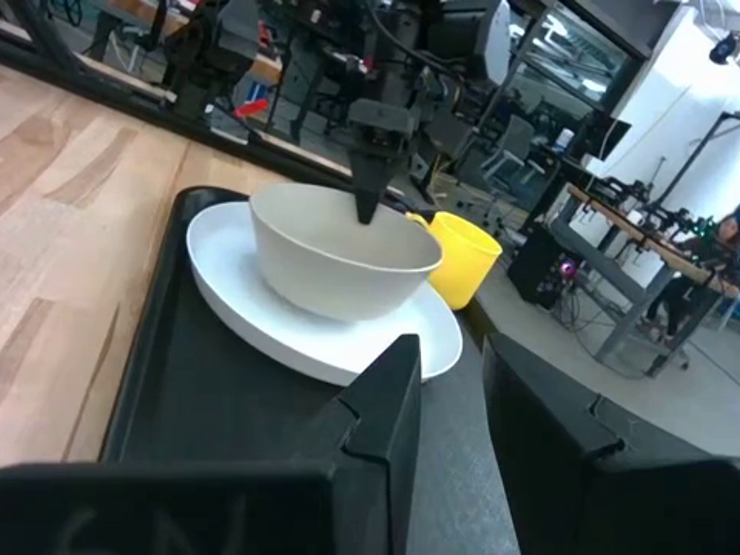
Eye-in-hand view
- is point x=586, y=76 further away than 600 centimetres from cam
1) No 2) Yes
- 1
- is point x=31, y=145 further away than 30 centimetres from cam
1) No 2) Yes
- 2
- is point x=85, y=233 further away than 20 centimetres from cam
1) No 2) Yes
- 2
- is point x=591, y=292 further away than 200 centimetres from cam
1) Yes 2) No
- 1
